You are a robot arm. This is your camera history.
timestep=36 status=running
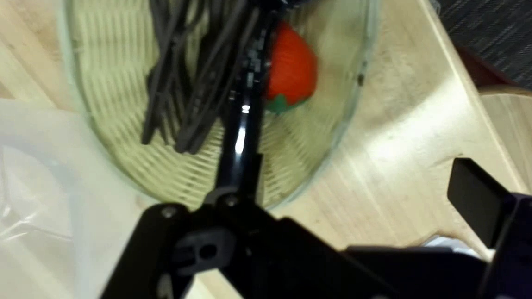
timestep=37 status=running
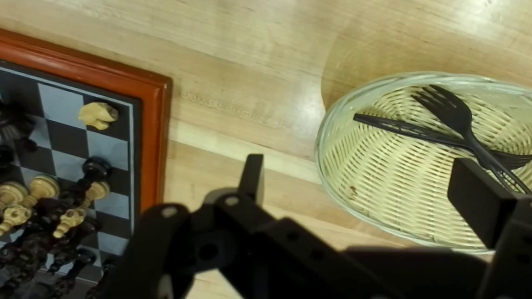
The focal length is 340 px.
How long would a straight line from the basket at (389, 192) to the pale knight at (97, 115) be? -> 10.8 in
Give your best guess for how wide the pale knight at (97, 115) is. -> 1.3 in
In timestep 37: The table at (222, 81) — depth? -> 11.8 in
